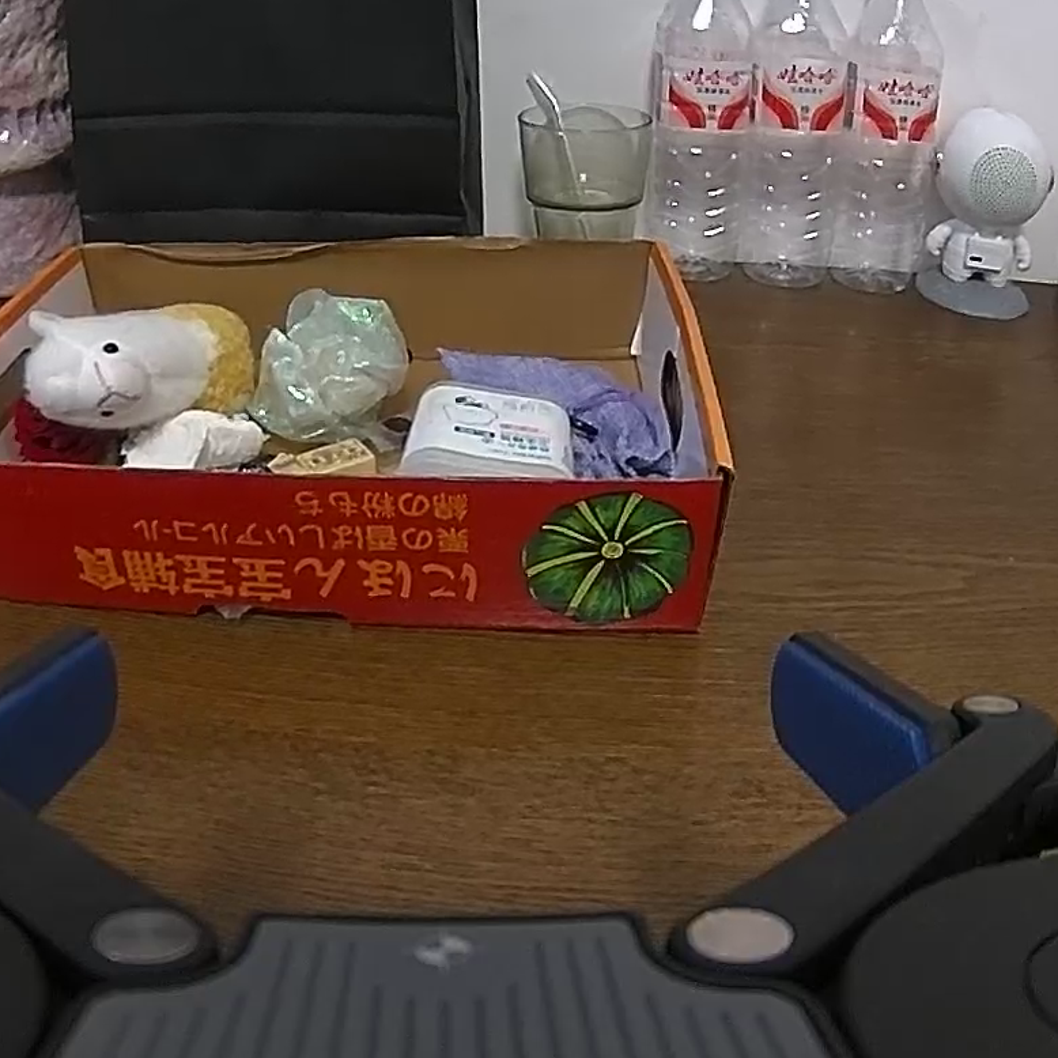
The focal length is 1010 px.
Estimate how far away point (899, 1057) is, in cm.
4.2
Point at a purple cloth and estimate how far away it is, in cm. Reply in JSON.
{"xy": [615, 419], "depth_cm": 45.7}
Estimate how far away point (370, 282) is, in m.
0.544
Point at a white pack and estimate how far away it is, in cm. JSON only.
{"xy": [492, 433], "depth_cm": 37.7}
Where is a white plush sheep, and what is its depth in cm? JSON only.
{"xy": [118, 371], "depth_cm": 40.0}
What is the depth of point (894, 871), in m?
0.061
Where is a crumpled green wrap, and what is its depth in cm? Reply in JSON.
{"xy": [329, 358], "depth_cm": 46.2}
